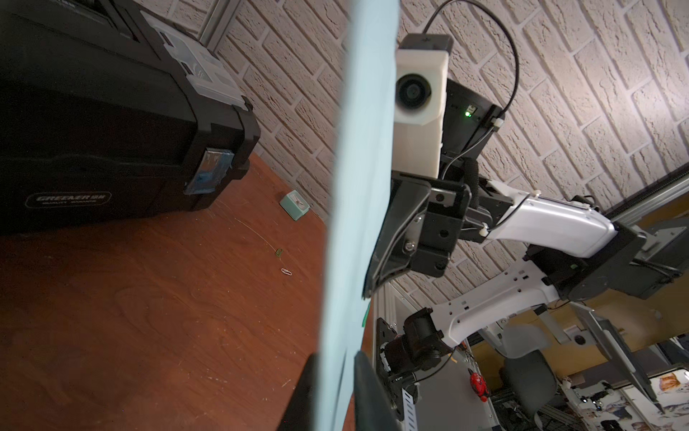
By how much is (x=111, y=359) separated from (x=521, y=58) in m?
0.82

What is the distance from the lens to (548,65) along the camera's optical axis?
0.52 metres

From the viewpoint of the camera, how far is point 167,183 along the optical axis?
292 mm

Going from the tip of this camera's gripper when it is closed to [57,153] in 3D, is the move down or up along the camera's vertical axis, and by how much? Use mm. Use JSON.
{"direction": "up", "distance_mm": 103}

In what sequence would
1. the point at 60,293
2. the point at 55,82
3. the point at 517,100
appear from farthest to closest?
the point at 517,100 → the point at 60,293 → the point at 55,82

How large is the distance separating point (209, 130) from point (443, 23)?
21.45 inches

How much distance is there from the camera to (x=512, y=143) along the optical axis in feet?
1.95

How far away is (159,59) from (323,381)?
0.33m

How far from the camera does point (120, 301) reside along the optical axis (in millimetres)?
260

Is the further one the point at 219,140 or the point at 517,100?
the point at 517,100

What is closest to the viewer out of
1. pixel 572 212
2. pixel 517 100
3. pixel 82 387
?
pixel 82 387

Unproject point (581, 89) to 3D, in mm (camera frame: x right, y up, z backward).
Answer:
(531, 273, -530)

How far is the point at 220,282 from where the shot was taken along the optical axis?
0.36 meters

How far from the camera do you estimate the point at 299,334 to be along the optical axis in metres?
0.41

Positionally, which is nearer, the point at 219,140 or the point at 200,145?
the point at 200,145

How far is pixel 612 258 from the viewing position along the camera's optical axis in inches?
12.78

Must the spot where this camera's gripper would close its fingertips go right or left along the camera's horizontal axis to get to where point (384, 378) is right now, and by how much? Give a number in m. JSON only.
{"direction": "right", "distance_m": 0.091}

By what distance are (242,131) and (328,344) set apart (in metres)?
0.32

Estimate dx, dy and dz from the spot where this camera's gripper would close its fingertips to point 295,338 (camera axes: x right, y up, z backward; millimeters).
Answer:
(-71, -127, -300)

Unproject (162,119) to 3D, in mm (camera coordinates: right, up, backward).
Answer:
(-172, 94, -235)

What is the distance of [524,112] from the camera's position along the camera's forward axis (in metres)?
0.56

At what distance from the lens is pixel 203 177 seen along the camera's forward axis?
0.31 m

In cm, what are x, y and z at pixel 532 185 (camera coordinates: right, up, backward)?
(49.9, 8.8, -62.3)

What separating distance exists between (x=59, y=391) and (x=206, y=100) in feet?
0.93

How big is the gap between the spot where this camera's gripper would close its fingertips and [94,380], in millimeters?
261

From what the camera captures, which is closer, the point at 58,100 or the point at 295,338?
the point at 58,100

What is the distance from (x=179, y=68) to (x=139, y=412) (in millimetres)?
332
